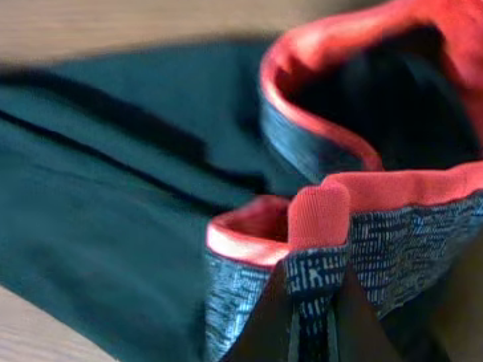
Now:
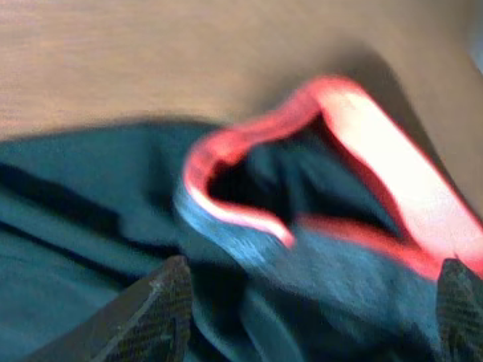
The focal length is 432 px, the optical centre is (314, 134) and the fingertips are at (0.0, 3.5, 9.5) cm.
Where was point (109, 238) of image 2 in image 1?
[194, 165]
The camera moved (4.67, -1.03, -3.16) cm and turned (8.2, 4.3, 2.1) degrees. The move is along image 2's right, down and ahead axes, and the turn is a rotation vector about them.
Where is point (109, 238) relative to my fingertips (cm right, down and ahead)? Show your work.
In image 1: (194, 165)
Lens distortion: small
Corrected for the turn = (194, 165) rotated by (-8.2, -4.3, -2.1) degrees = (158, 235)
Parallax in x = 158 - 109 = 49 px
Pixels from centre = 158 - 314 = -156 px
Depth = (focal length × move right - pixels from centre × move ahead) / parallax = (432 × 4.67 - (-156) × (-3.16)) / 49 = (2017.44 - 492.96) / 49 = 1524.48 / 49 = 31.1 cm
Right of the camera = (x - centre x) × depth / focal length = (109 - 314) × 31.1 / 432 = -14.8 cm
Down from the camera = (y - centre y) × depth / focal length = (238 - 134) × 31.1 / 432 = 7.5 cm
From the fingertips = (right, down, depth) - fingertips = (-14.8, 7.5, 31.1) - (0.0, 3.5, 9.5) = (-14.8, 4.0, 21.6) cm
Between the fingers? no
